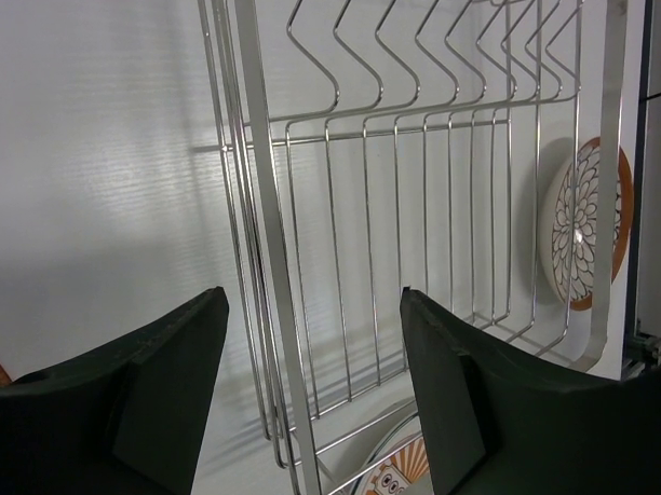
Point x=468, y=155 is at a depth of 39.1 cm.
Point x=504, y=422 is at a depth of 6.1 cm.
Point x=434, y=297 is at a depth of 38.9 cm.
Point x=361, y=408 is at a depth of 35.8 cm.
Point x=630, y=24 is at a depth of 55.5 cm.
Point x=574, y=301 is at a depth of 53.5 cm.
